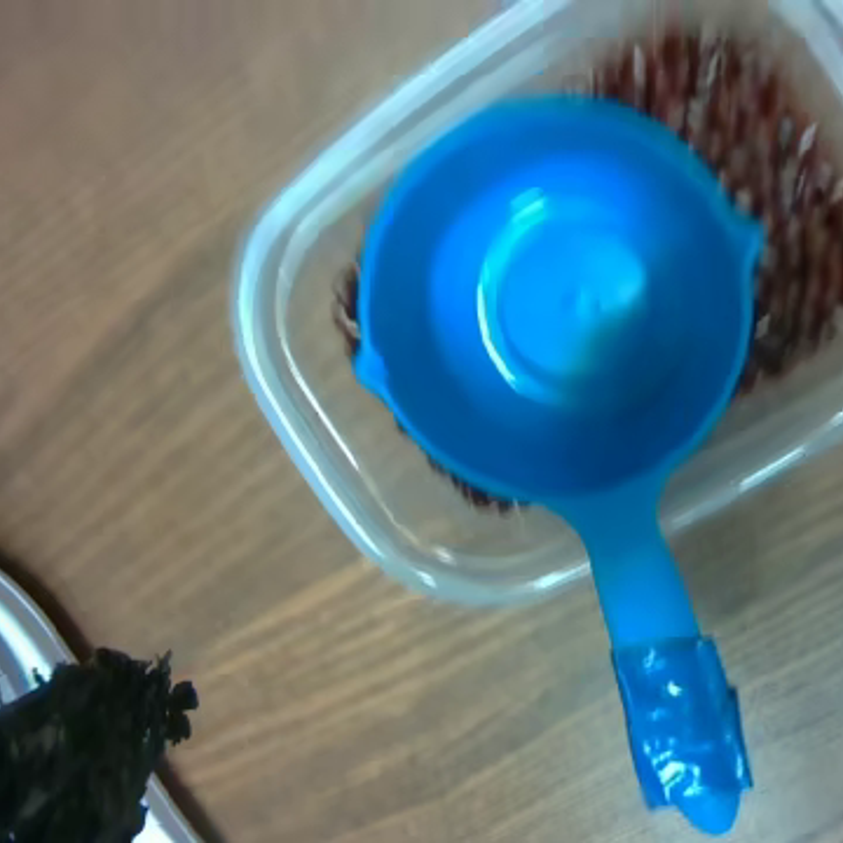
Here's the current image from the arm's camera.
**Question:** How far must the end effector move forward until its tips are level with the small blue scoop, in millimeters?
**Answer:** 118 millimetres

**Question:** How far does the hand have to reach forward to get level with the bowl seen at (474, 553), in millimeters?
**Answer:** 89 millimetres

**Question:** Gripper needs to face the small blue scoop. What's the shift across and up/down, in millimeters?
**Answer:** right: 5 millimetres and up: 29 millimetres

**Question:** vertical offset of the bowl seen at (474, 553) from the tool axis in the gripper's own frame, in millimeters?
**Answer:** down: 40 millimetres

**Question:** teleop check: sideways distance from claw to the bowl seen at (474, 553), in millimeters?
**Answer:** left: 16 millimetres

